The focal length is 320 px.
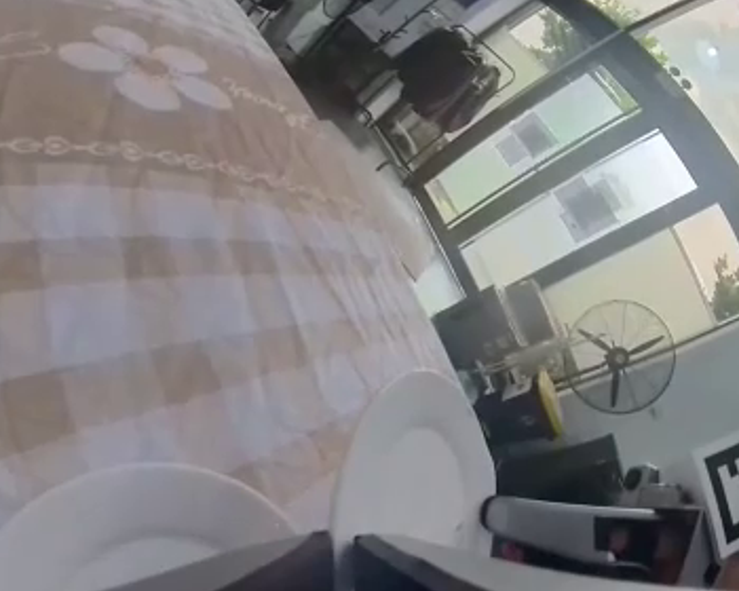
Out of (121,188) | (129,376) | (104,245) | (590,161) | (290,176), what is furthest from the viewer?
(590,161)

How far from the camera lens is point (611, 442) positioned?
5.636 ft

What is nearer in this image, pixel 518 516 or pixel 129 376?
pixel 129 376

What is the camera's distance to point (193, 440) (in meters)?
0.123

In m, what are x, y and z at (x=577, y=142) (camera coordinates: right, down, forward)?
(1.893, -1.487, 2.694)

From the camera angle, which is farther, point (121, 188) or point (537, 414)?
point (537, 414)

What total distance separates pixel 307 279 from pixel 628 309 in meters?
2.552

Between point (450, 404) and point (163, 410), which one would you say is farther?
point (450, 404)

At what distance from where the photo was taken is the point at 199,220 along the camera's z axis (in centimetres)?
20.2

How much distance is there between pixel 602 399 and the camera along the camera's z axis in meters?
1.980

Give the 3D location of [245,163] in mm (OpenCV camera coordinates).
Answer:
(-109, -124, 280)

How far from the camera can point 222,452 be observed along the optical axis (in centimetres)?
13.0

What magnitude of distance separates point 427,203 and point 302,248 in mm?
3436

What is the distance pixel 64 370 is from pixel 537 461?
241.1cm

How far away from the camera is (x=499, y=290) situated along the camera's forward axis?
2.251 metres

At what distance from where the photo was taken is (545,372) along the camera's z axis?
222.1 centimetres

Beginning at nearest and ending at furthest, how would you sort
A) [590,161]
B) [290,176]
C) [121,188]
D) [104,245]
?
[104,245] < [121,188] < [290,176] < [590,161]

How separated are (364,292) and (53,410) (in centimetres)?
26.0

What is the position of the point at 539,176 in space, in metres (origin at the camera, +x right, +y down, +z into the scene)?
(1.583, -1.172, 2.890)

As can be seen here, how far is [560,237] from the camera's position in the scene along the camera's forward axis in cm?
276.1

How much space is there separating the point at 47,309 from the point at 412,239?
2862 mm

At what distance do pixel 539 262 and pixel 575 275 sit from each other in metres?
0.340

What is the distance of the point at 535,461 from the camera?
1.846 metres
